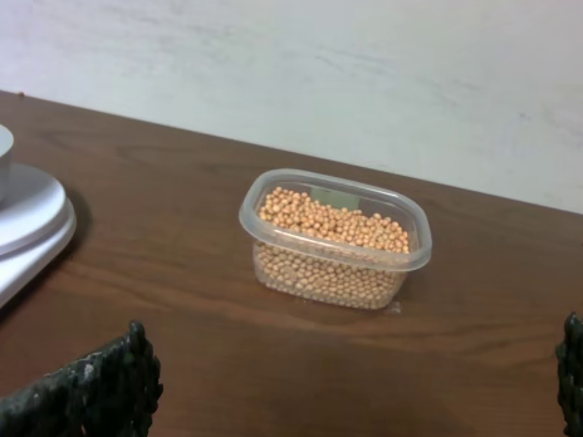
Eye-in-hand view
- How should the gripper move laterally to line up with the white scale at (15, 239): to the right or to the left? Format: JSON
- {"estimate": "left"}
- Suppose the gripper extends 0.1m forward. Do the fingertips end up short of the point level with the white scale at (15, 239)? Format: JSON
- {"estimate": true}
